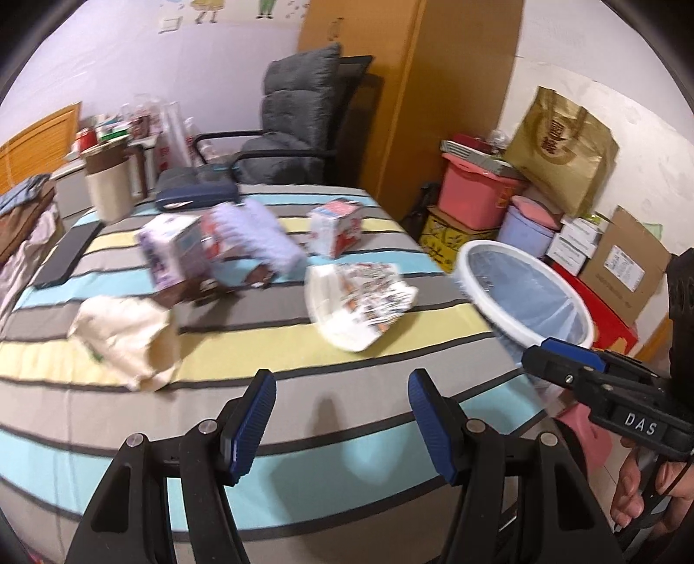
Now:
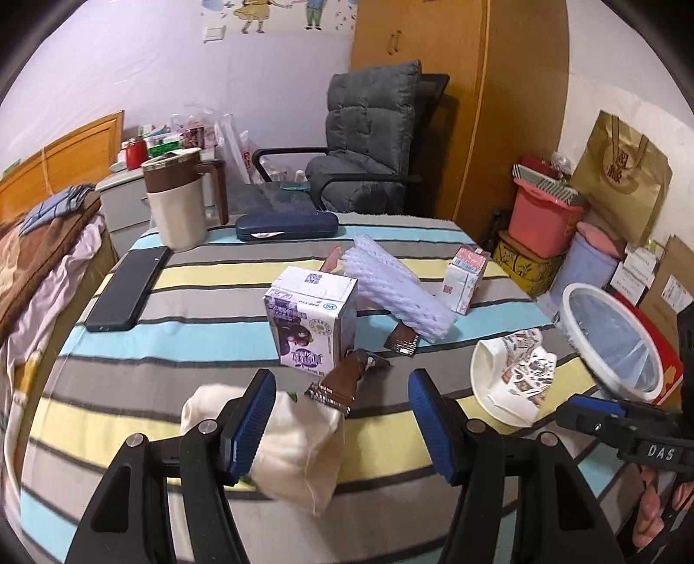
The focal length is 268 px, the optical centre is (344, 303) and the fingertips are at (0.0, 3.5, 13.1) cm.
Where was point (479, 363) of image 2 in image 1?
[315, 290]
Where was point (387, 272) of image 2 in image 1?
[252, 222]
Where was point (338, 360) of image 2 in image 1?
[186, 283]
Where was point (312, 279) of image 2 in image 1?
[169, 221]
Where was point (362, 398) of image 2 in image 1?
[208, 319]
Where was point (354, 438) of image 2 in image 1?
[193, 347]
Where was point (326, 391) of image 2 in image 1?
[160, 295]
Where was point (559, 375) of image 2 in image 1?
[436, 317]
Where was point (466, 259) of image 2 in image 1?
[331, 208]
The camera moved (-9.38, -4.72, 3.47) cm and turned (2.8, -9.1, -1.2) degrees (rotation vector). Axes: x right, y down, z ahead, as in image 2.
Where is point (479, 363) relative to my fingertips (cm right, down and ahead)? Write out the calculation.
Match in image 1: (315, 290)
Lens distortion: too large to triangulate
Depth by eye ≈ 18.1 cm
Right of the camera ≈ 10.3 cm
Down from the camera ≈ 4.5 cm
Offset = (right, down, depth) - fingertips = (10.3, 4.5, 18.1) - (0.0, 3.5, 13.1) = (10.3, 1.0, 5.0) cm
Between the fingers? no
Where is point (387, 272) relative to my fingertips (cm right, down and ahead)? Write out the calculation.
Match in image 1: (252, 222)
Lens distortion: too large to triangulate
Depth by eye ≈ 22.9 cm
Right of the camera ≈ 3.7 cm
Down from the camera ≈ -2.8 cm
Offset = (right, down, depth) - fingertips = (3.7, -2.8, 22.9) - (0.0, 3.5, 13.1) = (3.7, -6.3, 9.8) cm
Between the fingers? no
